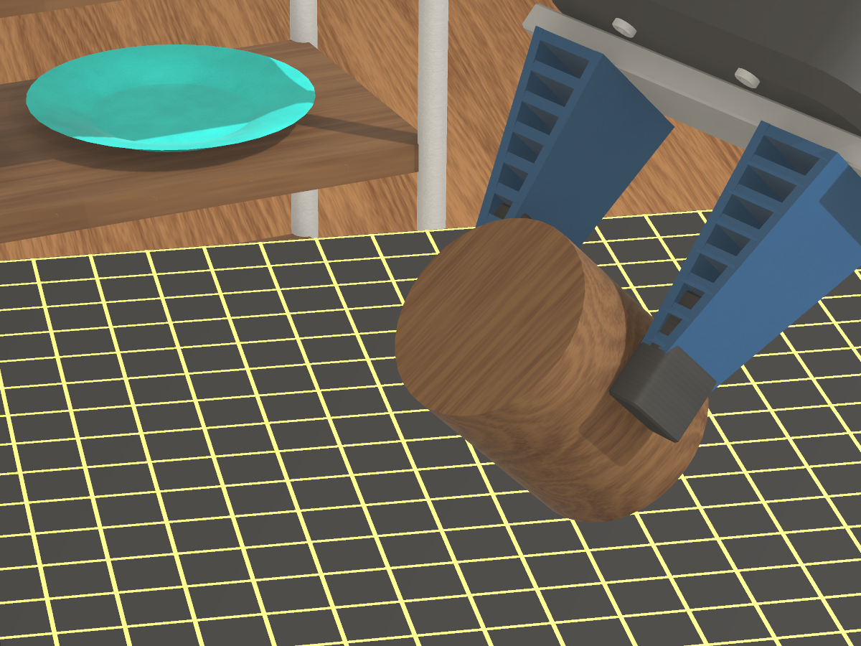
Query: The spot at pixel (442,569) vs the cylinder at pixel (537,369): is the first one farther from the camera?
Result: Yes
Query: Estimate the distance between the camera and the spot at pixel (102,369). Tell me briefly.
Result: About 96.9 centimetres.
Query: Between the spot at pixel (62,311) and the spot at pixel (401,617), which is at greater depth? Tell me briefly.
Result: That would be the spot at pixel (62,311).
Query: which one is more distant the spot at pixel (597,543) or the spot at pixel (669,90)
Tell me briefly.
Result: That would be the spot at pixel (597,543).
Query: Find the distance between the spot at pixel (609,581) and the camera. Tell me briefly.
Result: The depth is 86.5 centimetres.
